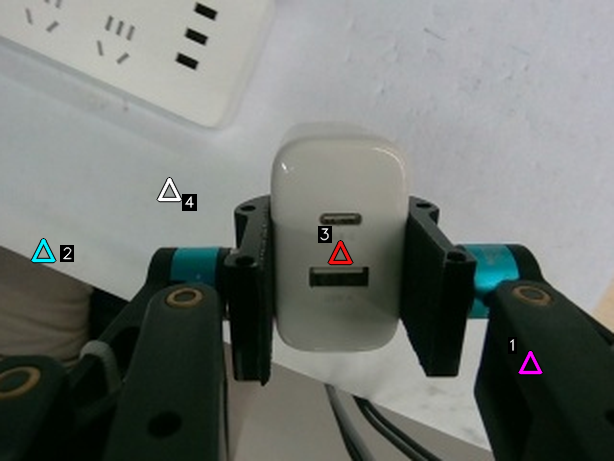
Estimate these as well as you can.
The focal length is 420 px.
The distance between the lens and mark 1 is 6.1 centimeters.
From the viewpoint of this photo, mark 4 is 27.0 centimeters away.
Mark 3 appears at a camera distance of 10.8 centimeters.
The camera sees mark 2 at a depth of 27.6 centimeters.
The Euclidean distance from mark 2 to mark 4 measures 9.9 centimeters.
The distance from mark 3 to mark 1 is 5.4 centimeters.
